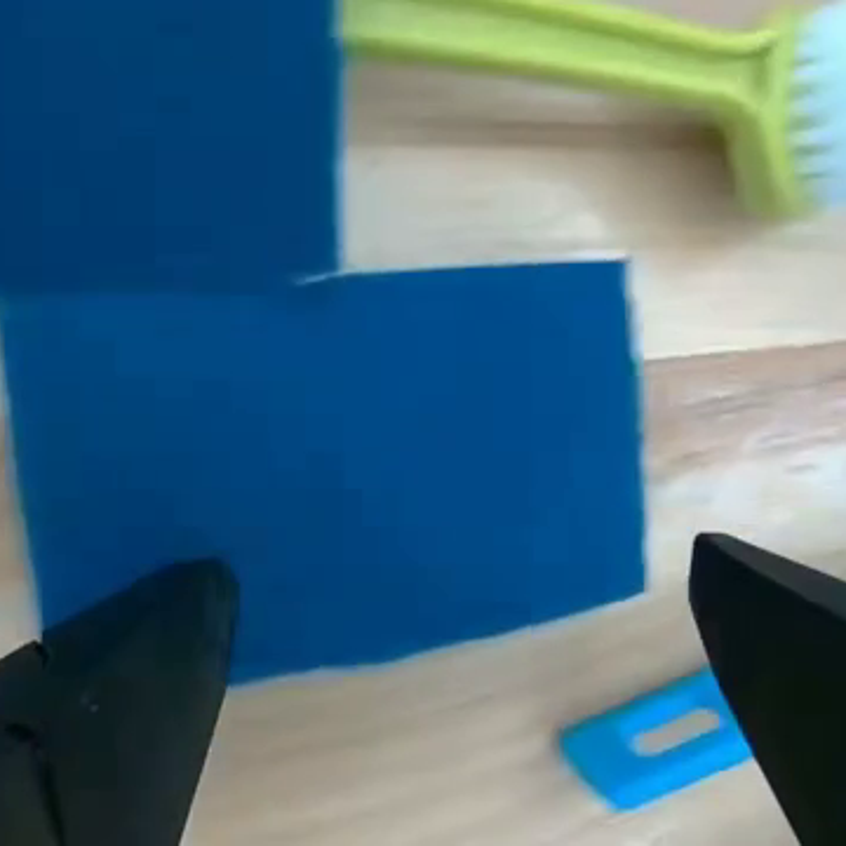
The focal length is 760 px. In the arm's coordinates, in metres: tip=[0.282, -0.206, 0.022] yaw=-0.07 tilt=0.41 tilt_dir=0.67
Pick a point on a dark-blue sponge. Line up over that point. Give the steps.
Dark-blue sponge: at (332, 459)
Going straight down, the gripper lands at: (405, 533)
Error right in the image ≈ -0.013 m
Error up in the image ≈ 0.013 m
Image right, in the arm's axes = (cos(yaw), sin(yaw)) = (cos(-0.07), sin(-0.07)) = (0.998, -0.070)
Image up, in the arm's axes = (-sin(yaw), cos(yaw)) = (0.070, 0.998)
Move = error right · image right + error up · image up = -0.013 · (0.998, -0.070) + 0.013 · (0.070, 0.998) = (-0.012, 0.014) m
New position = tip + move = (0.282, -0.206) + (-0.012, 0.014) = (0.270, -0.192) m
Length of the move = √((-0.012)² + 0.014²) = 0.018 m
Lined up already (within 0.02 m)? 0.018 < 0.02, so yes
